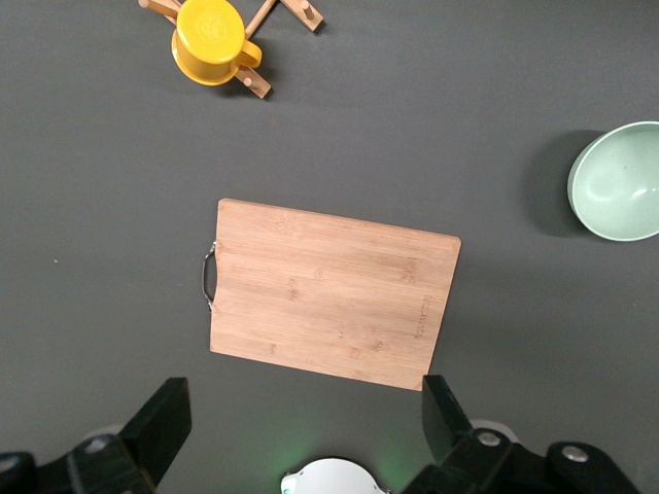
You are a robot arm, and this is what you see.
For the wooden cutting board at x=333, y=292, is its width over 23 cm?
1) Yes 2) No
1) Yes
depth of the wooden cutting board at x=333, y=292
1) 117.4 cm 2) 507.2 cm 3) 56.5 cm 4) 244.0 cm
3) 56.5 cm
